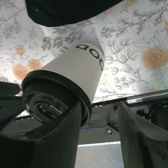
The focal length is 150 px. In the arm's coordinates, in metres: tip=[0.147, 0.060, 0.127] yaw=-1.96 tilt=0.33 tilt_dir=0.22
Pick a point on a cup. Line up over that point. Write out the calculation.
Cup: pixel (72, 75)
Where the gripper would land: (114, 54)
Offset right in the picture ≈ -0.030 m
Offset up in the picture ≈ 0.020 m (measured in the arm's xy plane; from this camera angle, the point appears below the landing spot)
Picture right, in the arm's axes = (cos(yaw), sin(yaw)) = (cos(-1.96), sin(-1.96)) = (-0.379, -0.925)
Picture up, in the arm's axes = (-sin(yaw), cos(yaw)) = (0.925, -0.379)
Move = offset right × picture right + offset up × picture up = -0.030 × (-0.379, -0.925) + 0.020 × (0.925, -0.379) = (0.030, 0.020) m
New position = tip + move = (0.147, 0.060) + (0.030, 0.020) = (0.177, 0.080) m
Distance to move = √(0.030² + 0.020²) = 0.036 m
Lined up already (within 0.02 m)? 0.036 ≥ 0.02, so no
